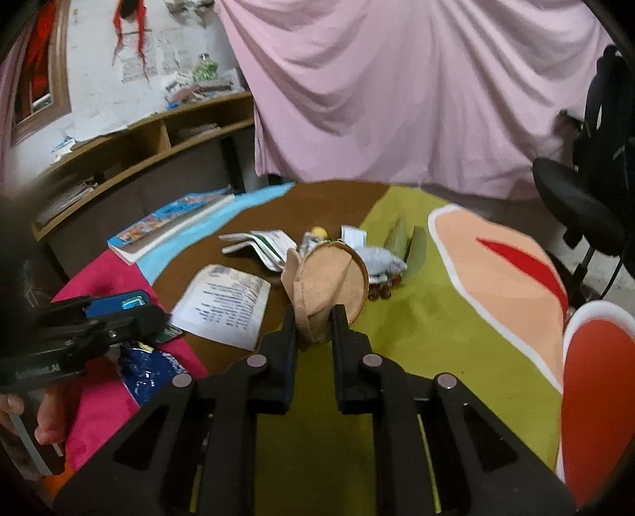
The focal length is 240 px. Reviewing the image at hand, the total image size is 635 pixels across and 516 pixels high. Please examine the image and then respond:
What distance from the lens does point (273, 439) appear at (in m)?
0.09

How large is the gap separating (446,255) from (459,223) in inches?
2.50

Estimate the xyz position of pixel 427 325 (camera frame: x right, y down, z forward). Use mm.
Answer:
(72, 46, 136)

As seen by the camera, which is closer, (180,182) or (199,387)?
(199,387)

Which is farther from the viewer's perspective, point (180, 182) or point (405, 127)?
point (180, 182)

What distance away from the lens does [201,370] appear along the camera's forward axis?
0.399 feet

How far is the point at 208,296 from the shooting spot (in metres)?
0.16

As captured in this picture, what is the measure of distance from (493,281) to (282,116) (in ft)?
3.32

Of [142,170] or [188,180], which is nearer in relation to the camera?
[142,170]

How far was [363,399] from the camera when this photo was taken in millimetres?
64

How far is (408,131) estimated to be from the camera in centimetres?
78.9

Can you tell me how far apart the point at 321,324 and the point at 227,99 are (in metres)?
0.96

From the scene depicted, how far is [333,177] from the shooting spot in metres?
1.02

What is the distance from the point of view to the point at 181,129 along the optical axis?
2.441 ft

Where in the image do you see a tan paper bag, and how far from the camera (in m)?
(331, 284), 0.124 m

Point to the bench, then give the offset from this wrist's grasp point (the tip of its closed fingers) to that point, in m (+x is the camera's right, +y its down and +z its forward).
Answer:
(396, 337), offset (0.048, 0.014, 0.003)

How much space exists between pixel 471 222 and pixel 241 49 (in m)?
1.12

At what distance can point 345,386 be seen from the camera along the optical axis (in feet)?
0.23

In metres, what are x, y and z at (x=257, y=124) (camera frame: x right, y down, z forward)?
(-0.244, -0.559, 0.938)

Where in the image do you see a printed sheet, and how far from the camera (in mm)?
(226,305), 155 mm
